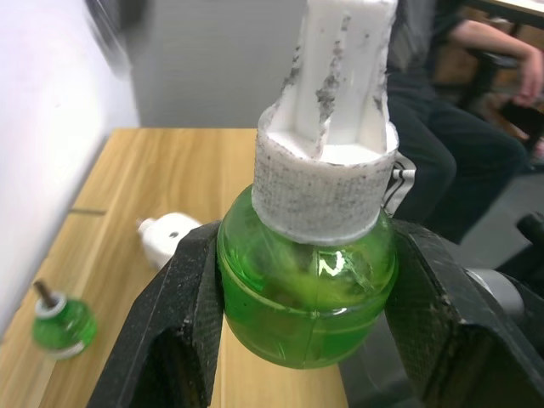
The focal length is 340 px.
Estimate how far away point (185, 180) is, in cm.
47.3
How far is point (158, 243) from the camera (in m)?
0.317
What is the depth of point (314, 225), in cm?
6.1
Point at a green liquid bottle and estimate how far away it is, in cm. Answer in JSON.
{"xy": [305, 281], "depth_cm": 6.5}
